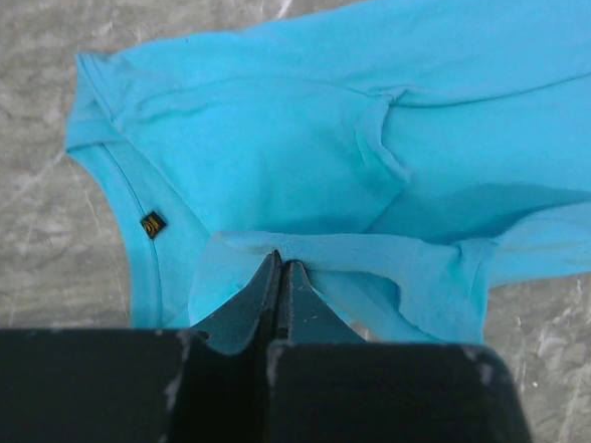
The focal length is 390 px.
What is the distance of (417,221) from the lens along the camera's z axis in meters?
0.310

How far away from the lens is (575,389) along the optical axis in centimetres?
32.3

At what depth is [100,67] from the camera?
27.9 cm

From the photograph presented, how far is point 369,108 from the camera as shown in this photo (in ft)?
0.982

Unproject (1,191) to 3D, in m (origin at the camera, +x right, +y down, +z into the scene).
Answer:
(-0.229, -0.023, 0.306)

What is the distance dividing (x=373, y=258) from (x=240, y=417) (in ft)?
0.497

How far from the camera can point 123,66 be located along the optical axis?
0.935ft

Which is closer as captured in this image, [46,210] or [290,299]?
[290,299]

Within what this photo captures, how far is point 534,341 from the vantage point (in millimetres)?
320

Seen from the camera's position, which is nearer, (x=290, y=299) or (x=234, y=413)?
(x=234, y=413)

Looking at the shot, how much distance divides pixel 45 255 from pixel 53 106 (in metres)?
0.116

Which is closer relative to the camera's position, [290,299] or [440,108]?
[290,299]

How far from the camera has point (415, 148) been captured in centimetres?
30.7

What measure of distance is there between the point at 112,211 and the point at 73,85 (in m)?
0.101

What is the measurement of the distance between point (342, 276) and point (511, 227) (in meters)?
0.154

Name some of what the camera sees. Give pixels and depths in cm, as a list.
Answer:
- small dark label (153, 222): 30.2 cm

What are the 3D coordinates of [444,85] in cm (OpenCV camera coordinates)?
(11.8, -10.7, 30.7)

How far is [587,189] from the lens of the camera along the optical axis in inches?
12.32
